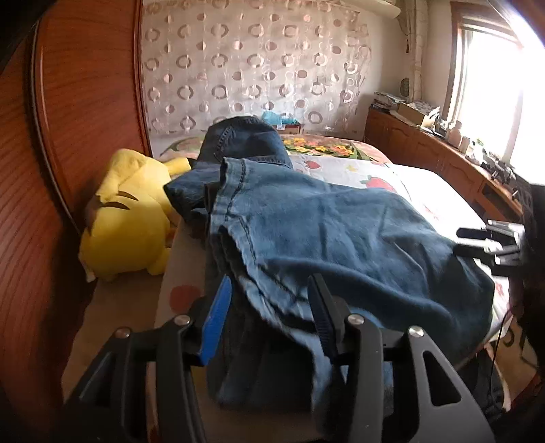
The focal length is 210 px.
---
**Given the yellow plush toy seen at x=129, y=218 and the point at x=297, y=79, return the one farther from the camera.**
The point at x=297, y=79

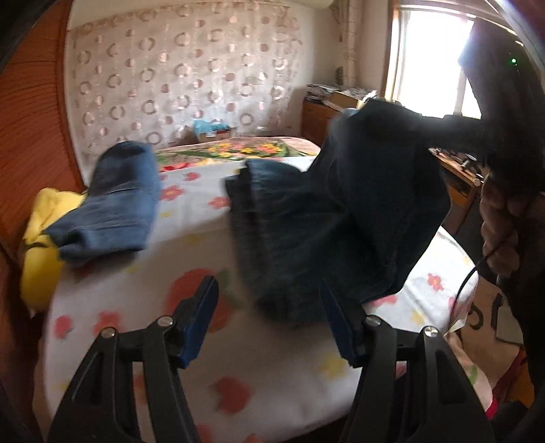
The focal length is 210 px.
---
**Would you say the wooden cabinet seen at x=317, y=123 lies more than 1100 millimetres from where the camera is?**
Yes

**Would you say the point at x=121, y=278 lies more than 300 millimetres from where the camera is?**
No

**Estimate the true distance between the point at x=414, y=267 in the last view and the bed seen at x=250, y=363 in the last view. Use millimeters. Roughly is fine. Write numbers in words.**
Two hundred forty-seven millimetres

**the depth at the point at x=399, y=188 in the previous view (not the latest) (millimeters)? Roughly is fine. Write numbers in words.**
Three hundred eighty-five millimetres

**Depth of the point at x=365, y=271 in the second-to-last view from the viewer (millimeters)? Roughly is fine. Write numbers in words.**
One hundred eighty-one millimetres

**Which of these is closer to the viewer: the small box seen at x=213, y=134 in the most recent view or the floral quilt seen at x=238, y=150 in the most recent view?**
The floral quilt

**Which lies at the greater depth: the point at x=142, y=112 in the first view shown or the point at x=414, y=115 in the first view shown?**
The point at x=414, y=115 in the first view shown

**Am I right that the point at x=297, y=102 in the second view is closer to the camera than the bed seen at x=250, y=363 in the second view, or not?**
No

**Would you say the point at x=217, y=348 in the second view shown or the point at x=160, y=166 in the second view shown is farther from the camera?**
The point at x=160, y=166 in the second view shown

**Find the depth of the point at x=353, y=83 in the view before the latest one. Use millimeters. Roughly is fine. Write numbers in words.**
One thousand six hundred fifty-five millimetres

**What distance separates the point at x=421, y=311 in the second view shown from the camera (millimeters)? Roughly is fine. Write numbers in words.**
One hundred eighty-eight millimetres

